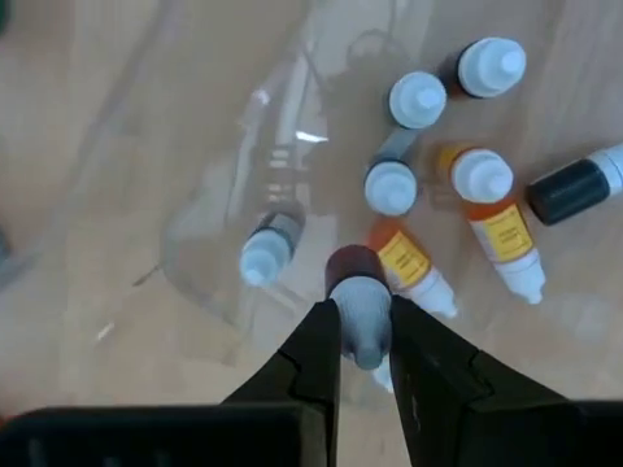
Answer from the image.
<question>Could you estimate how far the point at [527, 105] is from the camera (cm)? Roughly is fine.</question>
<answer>around 16cm</answer>
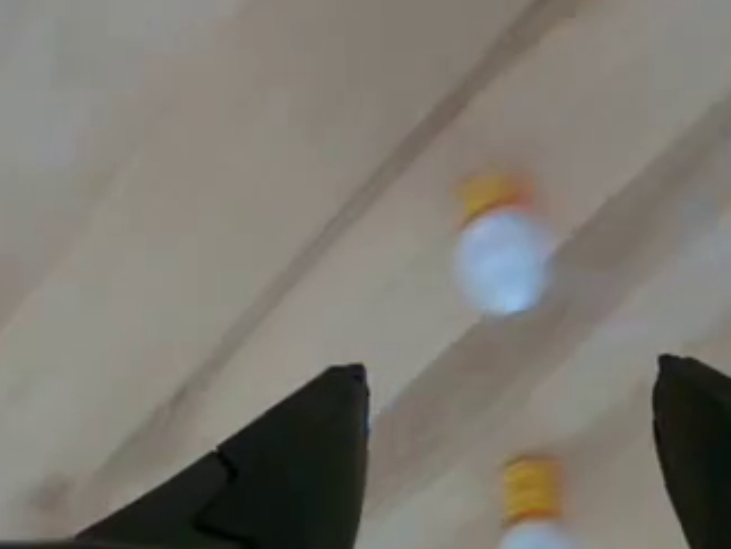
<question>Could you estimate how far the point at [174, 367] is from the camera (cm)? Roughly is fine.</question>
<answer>around 21cm</answer>
